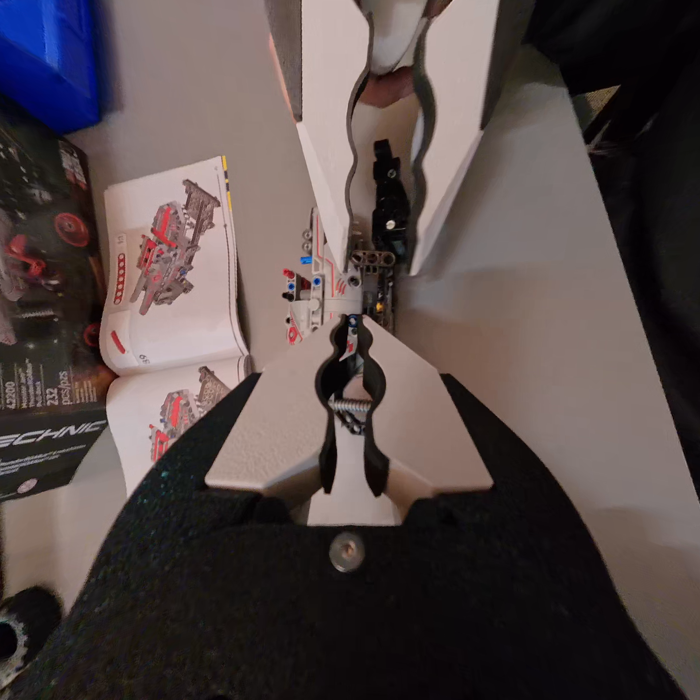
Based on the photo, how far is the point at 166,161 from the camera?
0.943 ft

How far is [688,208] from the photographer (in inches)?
8.41

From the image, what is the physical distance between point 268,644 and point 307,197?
0.287 meters

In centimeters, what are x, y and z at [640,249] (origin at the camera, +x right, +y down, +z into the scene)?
(23.1, -8.0, 23.4)

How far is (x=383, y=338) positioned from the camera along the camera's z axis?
0.115m

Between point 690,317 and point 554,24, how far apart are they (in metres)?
0.229

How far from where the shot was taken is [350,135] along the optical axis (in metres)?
0.121

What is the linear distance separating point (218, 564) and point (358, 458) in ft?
0.650

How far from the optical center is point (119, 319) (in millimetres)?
261

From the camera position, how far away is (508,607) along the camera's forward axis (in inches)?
1.72

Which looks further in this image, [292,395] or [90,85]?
[90,85]

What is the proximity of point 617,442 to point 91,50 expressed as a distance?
0.592m

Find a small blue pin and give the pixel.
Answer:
[353, 321]

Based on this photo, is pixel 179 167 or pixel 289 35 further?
pixel 179 167

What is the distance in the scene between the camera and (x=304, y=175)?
26.6 centimetres

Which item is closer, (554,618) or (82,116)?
(554,618)

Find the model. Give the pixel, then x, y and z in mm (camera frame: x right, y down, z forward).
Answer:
[333,288], at (-11, -40, 189)

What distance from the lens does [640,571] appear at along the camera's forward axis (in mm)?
203

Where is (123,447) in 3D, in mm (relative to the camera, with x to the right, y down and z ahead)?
(-198, 85, 256)
